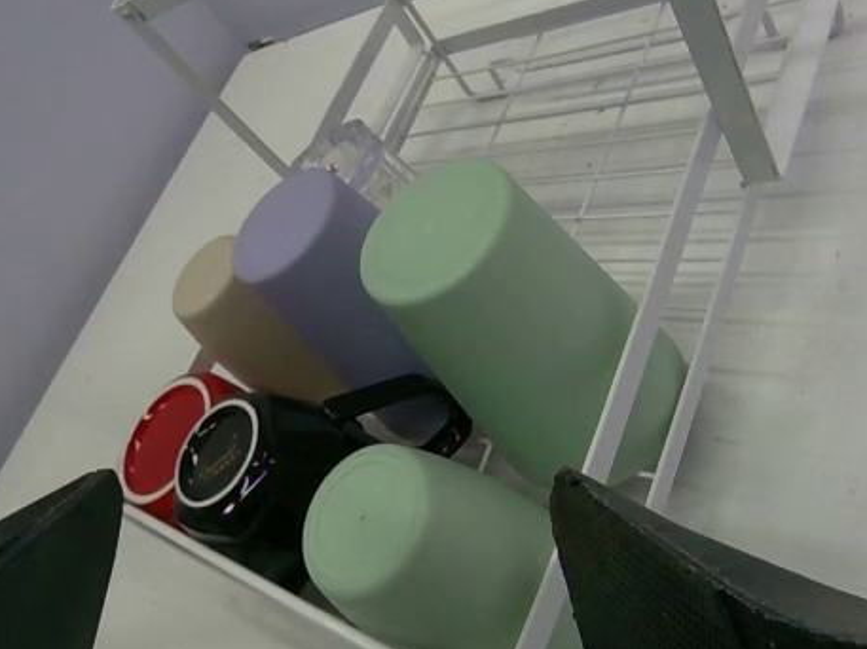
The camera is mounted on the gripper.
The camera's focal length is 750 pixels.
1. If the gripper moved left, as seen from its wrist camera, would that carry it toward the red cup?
yes
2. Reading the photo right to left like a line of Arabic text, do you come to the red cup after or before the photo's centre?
after
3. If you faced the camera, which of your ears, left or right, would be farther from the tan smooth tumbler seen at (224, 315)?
left
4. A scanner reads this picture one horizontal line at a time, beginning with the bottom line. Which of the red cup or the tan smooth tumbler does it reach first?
the red cup
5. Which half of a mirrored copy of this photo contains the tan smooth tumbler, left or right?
right
